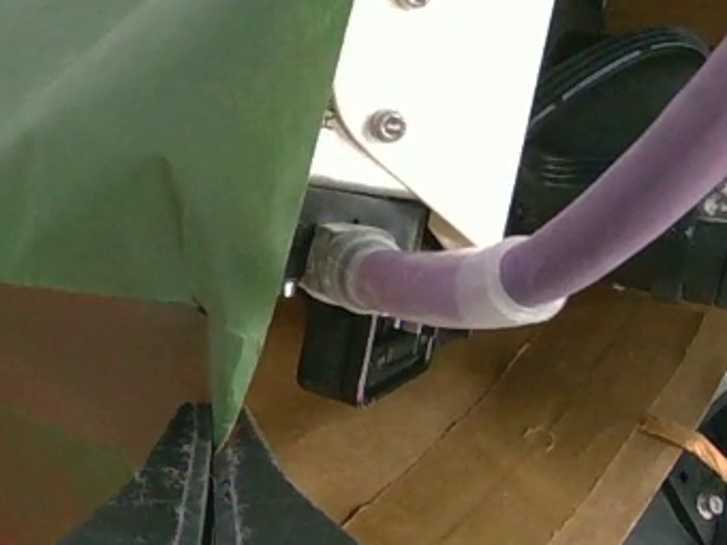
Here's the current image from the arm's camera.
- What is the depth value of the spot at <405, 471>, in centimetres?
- It's about 24.4 cm away.
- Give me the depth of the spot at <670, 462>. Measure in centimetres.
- 25.8 cm.
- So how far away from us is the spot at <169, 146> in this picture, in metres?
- 0.129 m or so.
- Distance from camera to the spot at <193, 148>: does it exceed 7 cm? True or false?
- true
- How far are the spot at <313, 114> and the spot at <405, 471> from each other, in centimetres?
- I'd say 14.1 cm.
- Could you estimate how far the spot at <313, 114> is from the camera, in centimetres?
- Its depth is about 12.6 cm.
